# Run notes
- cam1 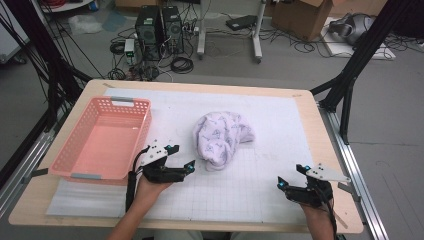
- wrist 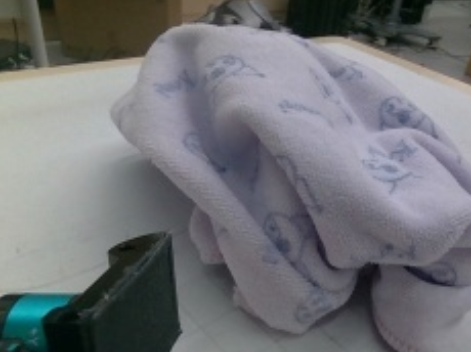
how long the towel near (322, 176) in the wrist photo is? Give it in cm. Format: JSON {"result_cm": 18.1}
